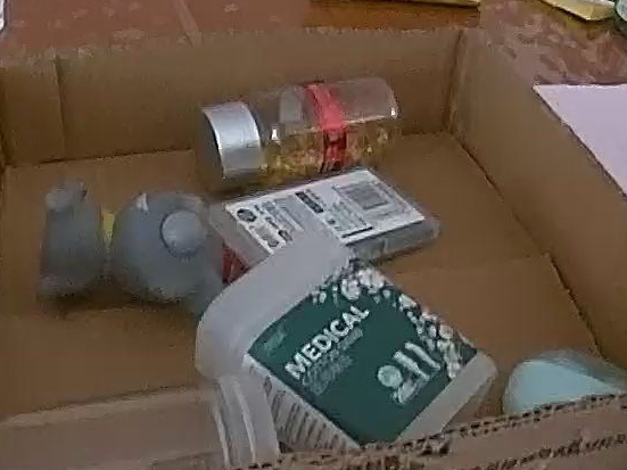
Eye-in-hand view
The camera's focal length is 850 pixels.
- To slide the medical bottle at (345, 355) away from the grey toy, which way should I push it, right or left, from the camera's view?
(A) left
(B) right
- B
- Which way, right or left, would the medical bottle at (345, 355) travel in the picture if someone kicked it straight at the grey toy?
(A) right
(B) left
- B
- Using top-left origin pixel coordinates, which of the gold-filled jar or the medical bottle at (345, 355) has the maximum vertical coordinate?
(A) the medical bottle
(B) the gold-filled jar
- A
